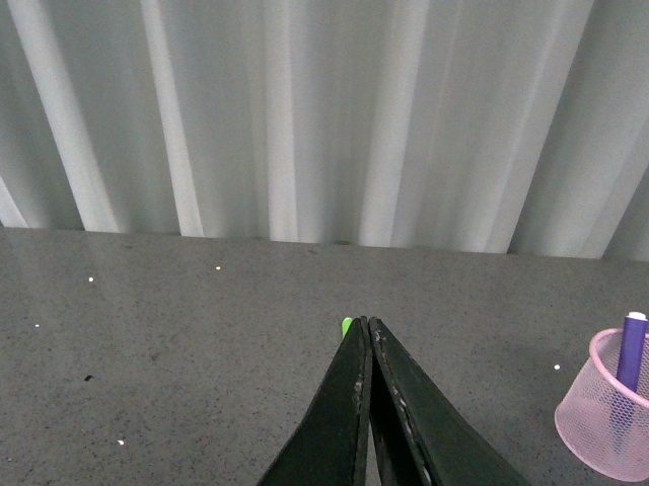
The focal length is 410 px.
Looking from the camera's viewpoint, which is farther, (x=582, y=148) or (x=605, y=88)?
(x=582, y=148)

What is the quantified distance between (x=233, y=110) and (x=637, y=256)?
69.2 centimetres

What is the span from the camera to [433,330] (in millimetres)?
491

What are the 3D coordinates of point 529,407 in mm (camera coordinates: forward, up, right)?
(400, -158, 205)

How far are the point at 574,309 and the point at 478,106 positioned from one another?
1.002 feet

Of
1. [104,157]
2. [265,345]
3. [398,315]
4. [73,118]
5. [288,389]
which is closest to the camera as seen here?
[288,389]

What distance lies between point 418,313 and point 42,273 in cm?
51.5

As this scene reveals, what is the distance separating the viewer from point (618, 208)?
0.61m

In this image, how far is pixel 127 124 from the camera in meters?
0.59

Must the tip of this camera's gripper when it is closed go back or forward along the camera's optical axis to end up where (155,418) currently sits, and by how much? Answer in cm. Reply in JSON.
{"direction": "forward", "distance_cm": 26.9}

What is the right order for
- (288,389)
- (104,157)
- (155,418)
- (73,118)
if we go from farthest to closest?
(104,157)
(73,118)
(288,389)
(155,418)

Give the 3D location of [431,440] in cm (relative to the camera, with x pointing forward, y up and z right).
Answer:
(6.2, -2.9, 1.6)

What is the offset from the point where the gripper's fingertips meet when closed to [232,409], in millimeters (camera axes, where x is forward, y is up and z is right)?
(282, -132, -96)

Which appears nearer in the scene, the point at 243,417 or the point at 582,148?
the point at 243,417

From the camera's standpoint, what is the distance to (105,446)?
0.35 metres

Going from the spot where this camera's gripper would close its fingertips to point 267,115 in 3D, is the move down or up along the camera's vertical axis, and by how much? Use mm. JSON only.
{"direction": "up", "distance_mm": 204}

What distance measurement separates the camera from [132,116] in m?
0.59

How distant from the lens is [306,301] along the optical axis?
0.53m

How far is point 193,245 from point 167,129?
0.18 metres

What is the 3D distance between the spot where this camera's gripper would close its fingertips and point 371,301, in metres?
0.44

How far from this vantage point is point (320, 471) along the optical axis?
0.06 metres

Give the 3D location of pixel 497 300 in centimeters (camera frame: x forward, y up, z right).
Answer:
(54.8, -7.0, 23.5)

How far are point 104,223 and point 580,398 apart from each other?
672 millimetres

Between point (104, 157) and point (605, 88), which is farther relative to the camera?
point (104, 157)

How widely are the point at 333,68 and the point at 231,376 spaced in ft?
1.31

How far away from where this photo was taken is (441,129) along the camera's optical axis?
1.896ft

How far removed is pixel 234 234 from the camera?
0.69m
